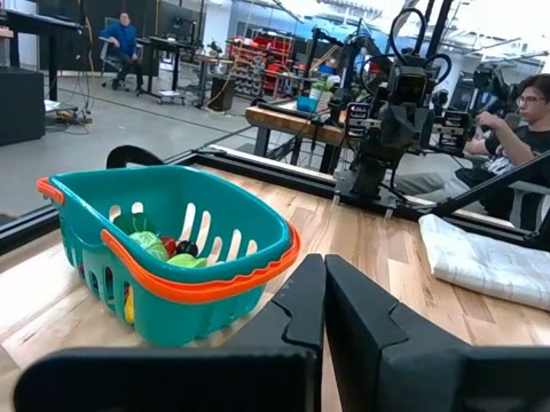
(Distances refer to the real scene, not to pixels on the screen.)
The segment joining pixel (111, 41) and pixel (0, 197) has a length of 3.36 metres.
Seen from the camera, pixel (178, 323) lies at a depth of 0.29 metres.
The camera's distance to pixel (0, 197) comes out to 2.43 metres.
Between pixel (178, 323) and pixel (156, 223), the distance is 0.20 metres.
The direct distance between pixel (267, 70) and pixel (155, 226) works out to 4.52 metres.
